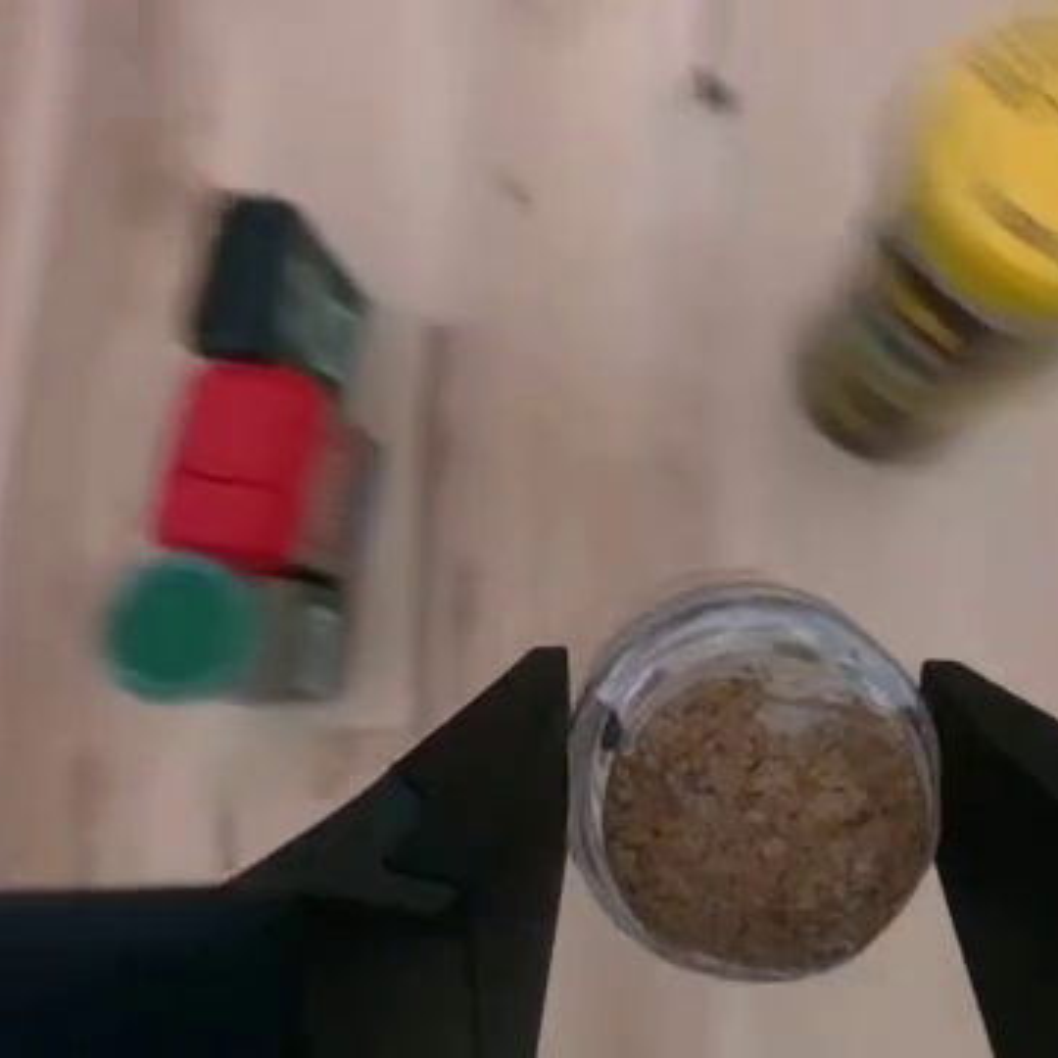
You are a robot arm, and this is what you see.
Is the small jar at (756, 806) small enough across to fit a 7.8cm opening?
Yes
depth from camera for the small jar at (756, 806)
8.5cm
